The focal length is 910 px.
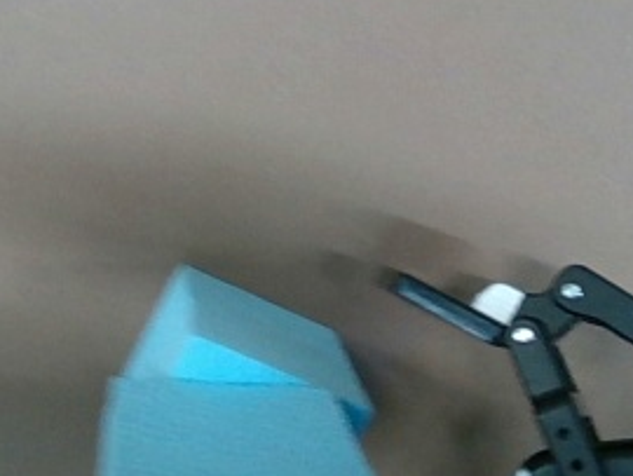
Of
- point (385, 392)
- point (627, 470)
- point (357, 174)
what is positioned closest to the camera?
point (627, 470)

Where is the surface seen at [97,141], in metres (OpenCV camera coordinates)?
(-0.071, -0.031, 0.288)

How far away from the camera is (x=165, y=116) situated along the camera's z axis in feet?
0.950

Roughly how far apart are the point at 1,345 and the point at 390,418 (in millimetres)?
142

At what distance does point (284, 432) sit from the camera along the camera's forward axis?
228 millimetres

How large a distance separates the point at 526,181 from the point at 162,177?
0.415 feet

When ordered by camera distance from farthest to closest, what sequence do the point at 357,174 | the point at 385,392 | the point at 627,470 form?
the point at 385,392 → the point at 357,174 → the point at 627,470

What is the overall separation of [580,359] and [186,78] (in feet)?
0.598

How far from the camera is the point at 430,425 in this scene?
0.345 m

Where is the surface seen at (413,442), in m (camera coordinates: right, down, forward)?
(0.036, 0.076, 0.346)

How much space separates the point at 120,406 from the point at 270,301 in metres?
0.097

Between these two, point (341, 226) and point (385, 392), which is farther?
point (385, 392)

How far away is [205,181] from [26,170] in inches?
2.26

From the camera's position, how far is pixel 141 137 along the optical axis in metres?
0.290

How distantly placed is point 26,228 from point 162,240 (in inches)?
1.75

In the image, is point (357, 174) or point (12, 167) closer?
point (12, 167)

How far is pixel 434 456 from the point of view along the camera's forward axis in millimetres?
350

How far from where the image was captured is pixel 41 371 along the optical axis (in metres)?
0.308

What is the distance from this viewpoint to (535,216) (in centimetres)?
32.7

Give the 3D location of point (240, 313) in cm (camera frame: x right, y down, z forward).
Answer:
(-2.5, 2.3, 28.9)

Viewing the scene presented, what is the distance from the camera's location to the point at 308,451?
0.220 metres

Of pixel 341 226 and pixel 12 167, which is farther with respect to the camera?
pixel 341 226

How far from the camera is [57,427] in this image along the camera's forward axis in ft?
1.036
